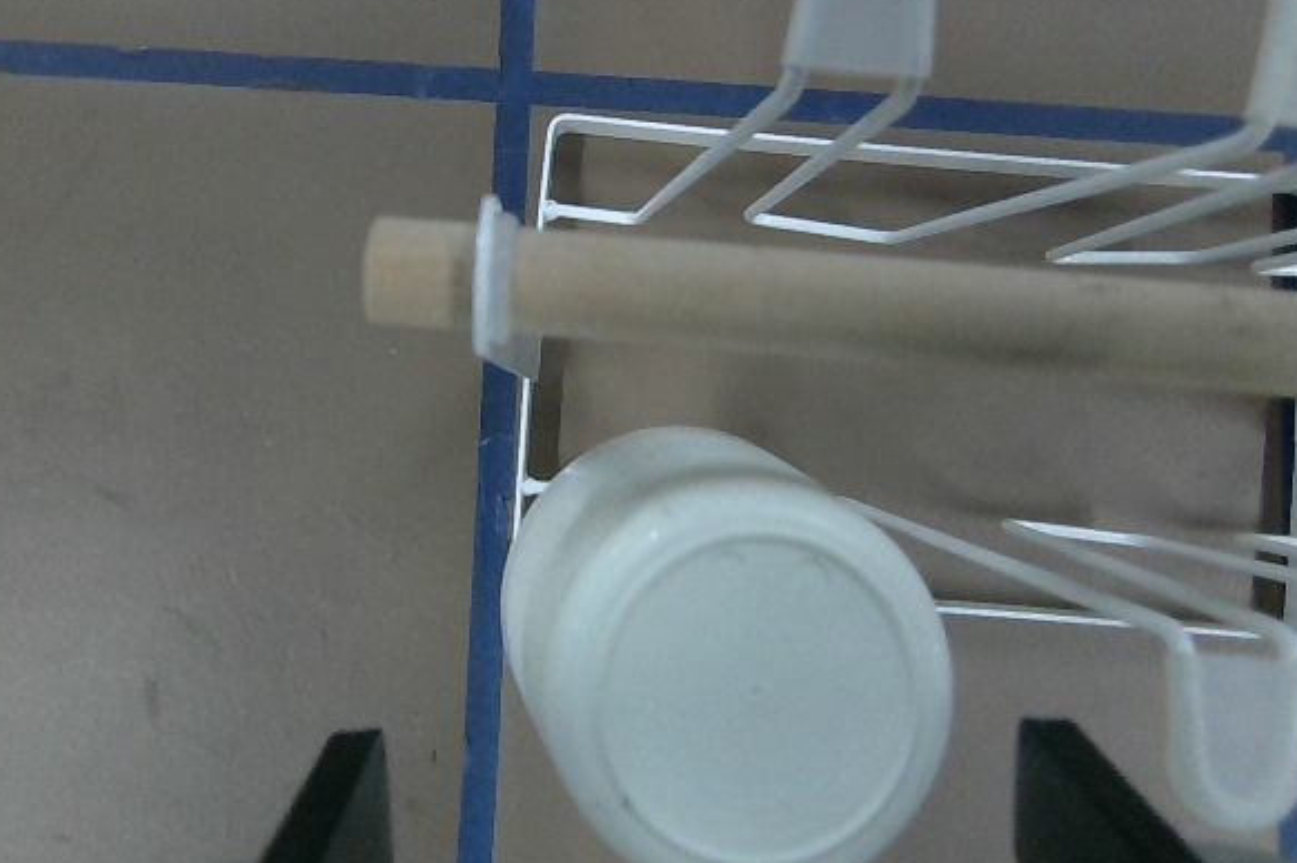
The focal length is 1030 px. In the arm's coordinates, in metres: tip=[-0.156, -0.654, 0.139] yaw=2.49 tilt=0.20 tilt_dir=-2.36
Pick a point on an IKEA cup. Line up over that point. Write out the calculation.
IKEA cup: at (739, 721)
Going straight down, the gripper lands at: (696, 755)
Gap right in the picture ~ 0.004 m
Gap up in the picture ~ 0.011 m
Picture right, in the arm's axes = (cos(yaw), sin(yaw)) = (cos(2.49), sin(2.49)) = (-0.795, 0.606)
Picture up, in the arm's axes = (-sin(yaw), cos(yaw)) = (-0.606, -0.795)
Move = gap right * picture right + gap up * picture up = 0.004 * (-0.795, 0.606) + 0.011 * (-0.606, -0.795) = (-0.010, -0.006) m
New position = tip + move = (-0.156, -0.654) + (-0.010, -0.006) = (-0.166, -0.660) m
Distance to move = sqrt((-0.010)**2 + (-0.006)**2) = 0.012 m
Lined up before moving (within 0.02 m)? 0.012 < 0.02, so yes
